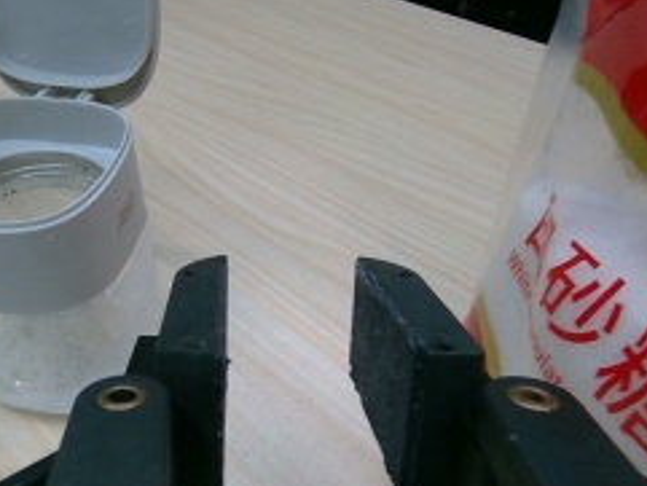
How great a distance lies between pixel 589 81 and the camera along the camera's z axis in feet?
0.496

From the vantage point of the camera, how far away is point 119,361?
0.227 m

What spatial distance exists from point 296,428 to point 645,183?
153 millimetres

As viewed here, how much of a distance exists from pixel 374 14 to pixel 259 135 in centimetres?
23.9

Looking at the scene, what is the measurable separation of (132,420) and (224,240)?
25.2 cm

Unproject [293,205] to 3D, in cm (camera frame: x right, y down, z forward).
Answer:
(-1.8, -2.1, 33.9)

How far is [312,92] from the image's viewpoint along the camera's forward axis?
0.442 m

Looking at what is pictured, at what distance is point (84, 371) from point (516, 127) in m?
0.330

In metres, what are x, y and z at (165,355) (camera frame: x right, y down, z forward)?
(-0.021, 0.015, 0.073)

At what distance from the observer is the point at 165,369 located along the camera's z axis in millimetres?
73

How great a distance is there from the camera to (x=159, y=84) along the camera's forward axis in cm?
43.8

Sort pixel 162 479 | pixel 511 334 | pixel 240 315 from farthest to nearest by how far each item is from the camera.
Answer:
pixel 240 315 > pixel 511 334 > pixel 162 479

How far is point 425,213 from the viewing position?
0.343 metres

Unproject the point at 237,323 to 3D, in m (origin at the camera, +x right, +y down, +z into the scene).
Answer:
(-0.041, 0.038, 0.269)

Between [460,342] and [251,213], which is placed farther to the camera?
[251,213]

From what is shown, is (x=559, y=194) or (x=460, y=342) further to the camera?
(x=559, y=194)

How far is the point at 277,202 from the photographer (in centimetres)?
34.0

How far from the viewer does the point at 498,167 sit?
0.384m

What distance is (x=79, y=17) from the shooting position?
20.9 centimetres

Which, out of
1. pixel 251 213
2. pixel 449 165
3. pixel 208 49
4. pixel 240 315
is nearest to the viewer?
pixel 240 315

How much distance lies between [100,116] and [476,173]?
243 millimetres

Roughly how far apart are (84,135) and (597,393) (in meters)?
0.187
